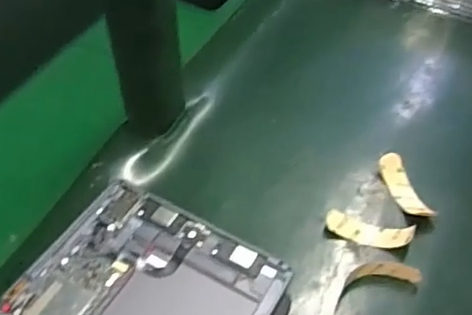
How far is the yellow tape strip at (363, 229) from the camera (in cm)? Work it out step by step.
Edge pixels: (324, 222), (412, 240)
Actual size ≈ 7.5 cm
Size in pixels = √((412 - 324)² + (240 - 222)²) = 90 px
Focal length ≈ 570 px
Depth = focal length · actual size / size in pixels = 570 · 7.5 / 90 = 47.5 cm
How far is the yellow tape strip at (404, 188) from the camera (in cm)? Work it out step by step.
Edge pixels: (383, 154), (422, 217)
Actual size ≈ 6.6 cm
Size in pixels = √((422 - 383)² + (217 - 154)²) = 74 px
Depth = focal length · actual size / size in pixels = 570 · 6.6 / 74 = 50.8 cm
